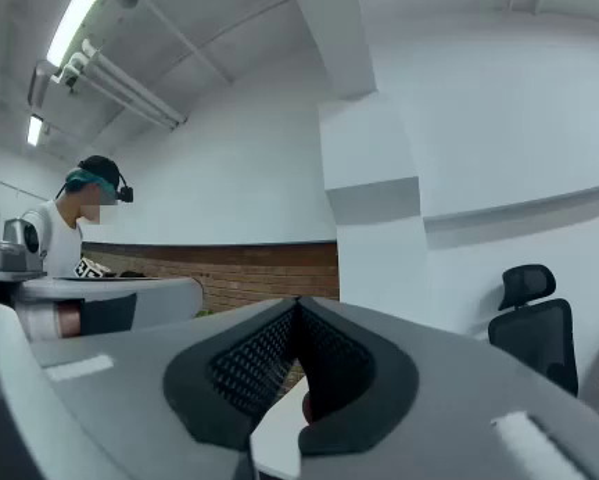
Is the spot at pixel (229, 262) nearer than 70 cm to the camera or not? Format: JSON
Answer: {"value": false}
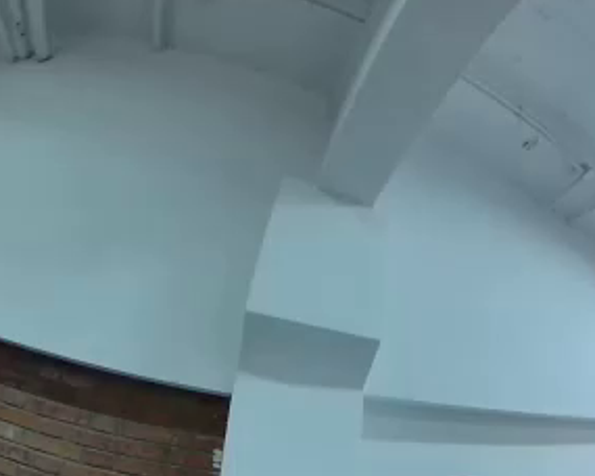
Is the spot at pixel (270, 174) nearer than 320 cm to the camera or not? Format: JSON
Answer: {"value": true}
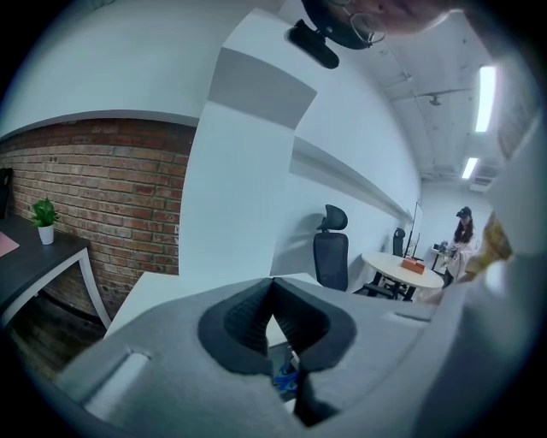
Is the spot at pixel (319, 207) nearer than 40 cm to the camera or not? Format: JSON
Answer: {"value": false}
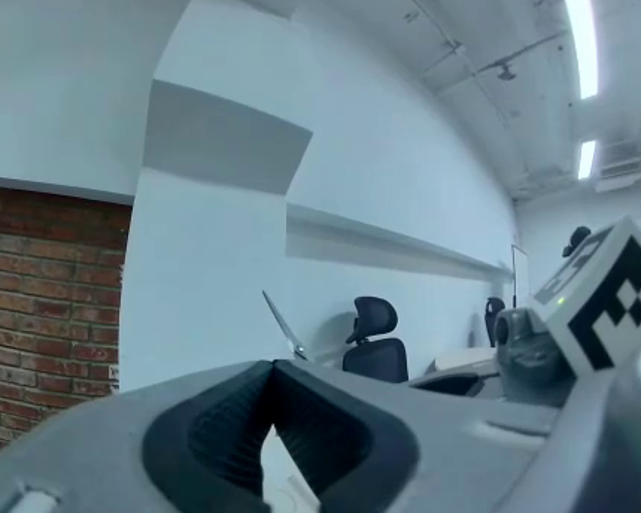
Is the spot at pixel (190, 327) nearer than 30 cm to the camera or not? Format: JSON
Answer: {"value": false}
